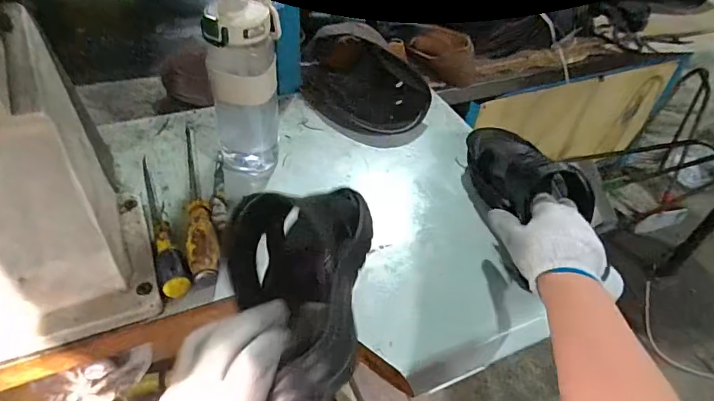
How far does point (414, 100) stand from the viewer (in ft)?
2.52

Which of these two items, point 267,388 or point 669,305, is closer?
point 267,388

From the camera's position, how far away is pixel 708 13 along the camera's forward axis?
1574 millimetres

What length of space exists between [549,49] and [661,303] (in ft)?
3.56

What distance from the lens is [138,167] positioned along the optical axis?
637mm

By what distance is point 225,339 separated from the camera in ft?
0.96

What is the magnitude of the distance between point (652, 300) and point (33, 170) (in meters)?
1.83

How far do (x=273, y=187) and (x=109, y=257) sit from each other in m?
0.23

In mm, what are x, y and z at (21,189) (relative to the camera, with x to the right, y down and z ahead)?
(-295, -9, 407)

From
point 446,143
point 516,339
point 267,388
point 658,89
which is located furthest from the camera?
point 658,89

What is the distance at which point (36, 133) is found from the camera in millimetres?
395

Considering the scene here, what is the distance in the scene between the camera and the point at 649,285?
156.9cm

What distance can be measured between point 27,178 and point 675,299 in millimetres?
1819

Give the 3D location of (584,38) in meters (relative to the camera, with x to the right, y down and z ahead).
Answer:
(0.559, -0.399, 1.135)

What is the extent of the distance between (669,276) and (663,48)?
81.6cm

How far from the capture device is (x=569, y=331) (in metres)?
0.38

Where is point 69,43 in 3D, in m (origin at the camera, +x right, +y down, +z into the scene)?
(-0.821, -0.449, 1.321)

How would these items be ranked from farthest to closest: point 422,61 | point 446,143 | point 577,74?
point 577,74 → point 422,61 → point 446,143

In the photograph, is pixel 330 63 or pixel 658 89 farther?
pixel 658 89

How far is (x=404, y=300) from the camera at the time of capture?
51.8 centimetres

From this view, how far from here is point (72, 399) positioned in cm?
52.9

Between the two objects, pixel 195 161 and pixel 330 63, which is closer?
pixel 195 161

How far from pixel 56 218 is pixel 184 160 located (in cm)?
24.3
